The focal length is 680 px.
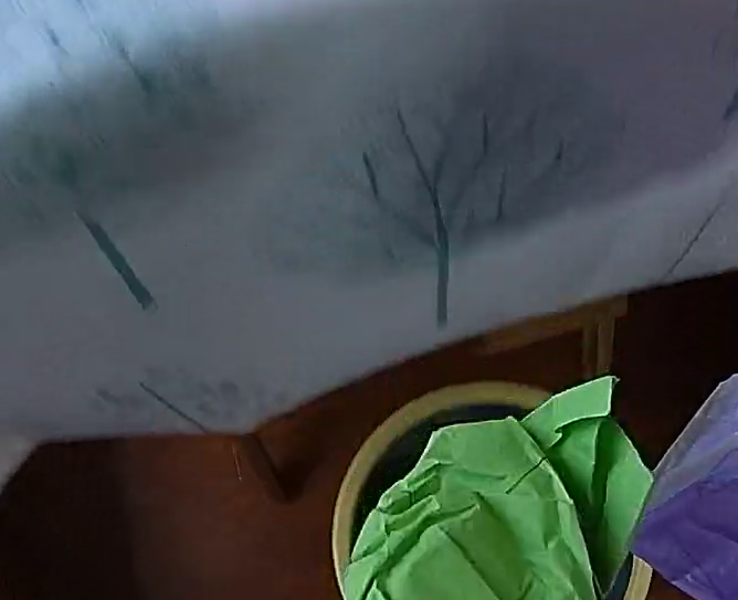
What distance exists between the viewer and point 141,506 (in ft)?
2.37

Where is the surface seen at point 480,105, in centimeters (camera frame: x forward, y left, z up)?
(14.4, -2.3, 4.3)

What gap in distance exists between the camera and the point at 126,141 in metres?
0.12

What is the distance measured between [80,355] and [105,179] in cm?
7.9

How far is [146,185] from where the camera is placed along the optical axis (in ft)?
0.44

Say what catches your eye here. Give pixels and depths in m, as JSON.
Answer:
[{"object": "counter", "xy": [359, 76], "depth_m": 0.126}]

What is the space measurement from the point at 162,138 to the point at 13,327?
0.245 feet

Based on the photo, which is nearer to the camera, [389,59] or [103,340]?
[389,59]

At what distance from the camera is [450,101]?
5.51 inches

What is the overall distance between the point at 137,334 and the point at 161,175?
6.8cm

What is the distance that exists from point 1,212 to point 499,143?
0.366ft

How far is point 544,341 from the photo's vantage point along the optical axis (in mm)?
766

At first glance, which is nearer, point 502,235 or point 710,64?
point 710,64

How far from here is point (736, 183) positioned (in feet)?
0.69

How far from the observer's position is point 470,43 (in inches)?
4.93

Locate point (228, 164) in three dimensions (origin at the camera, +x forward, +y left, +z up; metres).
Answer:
(0.137, 0.029, 0.029)

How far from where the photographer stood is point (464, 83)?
0.446ft

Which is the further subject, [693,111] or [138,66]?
[693,111]
